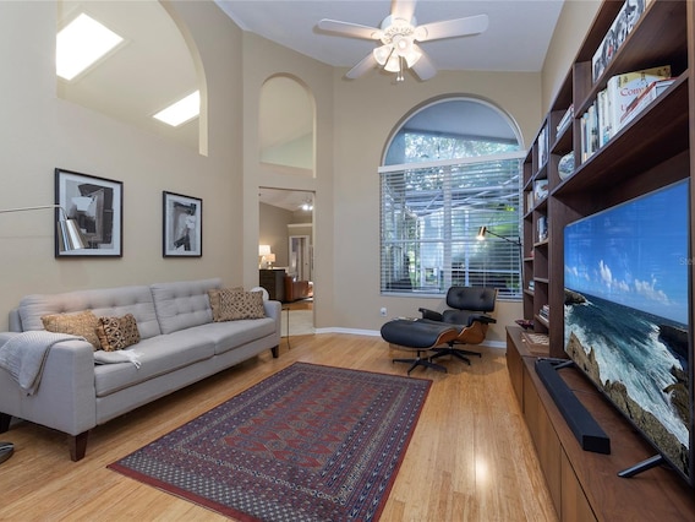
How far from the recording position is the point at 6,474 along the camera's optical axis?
167 cm

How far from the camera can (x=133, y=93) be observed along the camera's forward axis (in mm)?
4764

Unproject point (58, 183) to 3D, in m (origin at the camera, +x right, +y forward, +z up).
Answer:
(-2.19, 2.42, 0.59)

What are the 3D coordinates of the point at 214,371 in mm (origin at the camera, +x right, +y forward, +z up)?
(-1144, 2813, -947)

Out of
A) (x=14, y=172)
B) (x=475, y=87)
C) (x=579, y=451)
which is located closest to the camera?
(x=579, y=451)

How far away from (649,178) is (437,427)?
1.81 metres

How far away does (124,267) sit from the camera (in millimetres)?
2970

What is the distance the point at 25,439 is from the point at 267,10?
15.1 ft

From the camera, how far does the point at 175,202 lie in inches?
136

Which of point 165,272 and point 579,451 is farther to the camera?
point 165,272

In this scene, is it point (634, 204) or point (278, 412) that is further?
point (278, 412)

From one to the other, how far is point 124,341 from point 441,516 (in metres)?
2.34

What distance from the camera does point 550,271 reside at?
2319 millimetres

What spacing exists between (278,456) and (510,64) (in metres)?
4.94

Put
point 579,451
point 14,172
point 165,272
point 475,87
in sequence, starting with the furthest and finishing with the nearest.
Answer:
point 475,87
point 165,272
point 14,172
point 579,451

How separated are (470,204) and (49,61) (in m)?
4.49

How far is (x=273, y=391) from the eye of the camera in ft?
9.19

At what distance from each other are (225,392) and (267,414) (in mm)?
607

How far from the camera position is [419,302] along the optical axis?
15.6 feet

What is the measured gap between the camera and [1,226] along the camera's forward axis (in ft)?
6.99

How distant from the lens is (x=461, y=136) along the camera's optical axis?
474 centimetres

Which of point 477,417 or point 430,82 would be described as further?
point 430,82

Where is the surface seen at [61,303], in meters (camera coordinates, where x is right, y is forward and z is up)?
(-2.05, 2.30, -0.30)
